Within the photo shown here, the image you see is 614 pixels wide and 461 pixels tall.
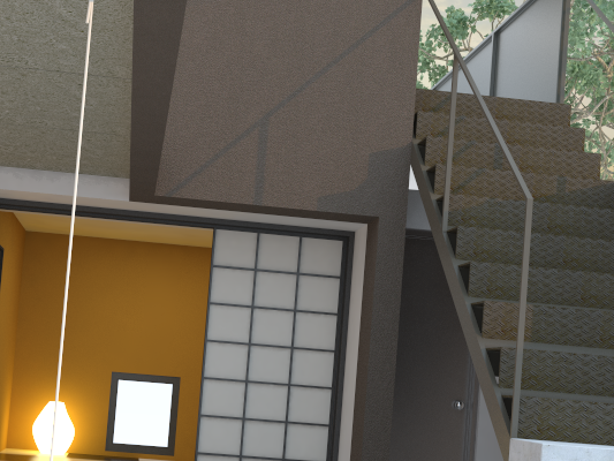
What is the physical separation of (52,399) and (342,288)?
142 inches

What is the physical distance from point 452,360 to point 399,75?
1903 mm

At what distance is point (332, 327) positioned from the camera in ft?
23.5

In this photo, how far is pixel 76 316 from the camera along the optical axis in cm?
947

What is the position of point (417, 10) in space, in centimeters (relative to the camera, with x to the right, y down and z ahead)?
(69, -138, 673)

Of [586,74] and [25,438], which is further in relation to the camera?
[586,74]

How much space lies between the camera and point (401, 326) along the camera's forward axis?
6867 mm

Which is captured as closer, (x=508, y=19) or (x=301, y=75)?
(x=301, y=75)

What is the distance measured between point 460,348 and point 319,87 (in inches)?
77.8

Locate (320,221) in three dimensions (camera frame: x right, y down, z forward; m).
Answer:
(0.09, -0.05, 6.85)

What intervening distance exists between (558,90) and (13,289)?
4.79 meters

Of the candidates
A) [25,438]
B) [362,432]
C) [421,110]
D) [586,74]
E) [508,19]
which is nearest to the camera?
[362,432]

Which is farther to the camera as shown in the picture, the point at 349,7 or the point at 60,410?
the point at 60,410

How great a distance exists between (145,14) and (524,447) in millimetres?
2374

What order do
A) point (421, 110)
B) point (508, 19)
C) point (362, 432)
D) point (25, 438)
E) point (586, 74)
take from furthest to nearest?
point (586, 74) → point (25, 438) → point (508, 19) → point (421, 110) → point (362, 432)

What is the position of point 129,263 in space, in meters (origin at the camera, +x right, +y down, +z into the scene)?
(-1.69, 0.31, 9.63)

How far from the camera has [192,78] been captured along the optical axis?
6415mm

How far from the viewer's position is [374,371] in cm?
637

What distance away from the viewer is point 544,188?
6.21 metres

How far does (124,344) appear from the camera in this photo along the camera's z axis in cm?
951

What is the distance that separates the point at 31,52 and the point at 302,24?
278cm

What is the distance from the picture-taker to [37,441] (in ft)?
29.4

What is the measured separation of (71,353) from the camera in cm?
942
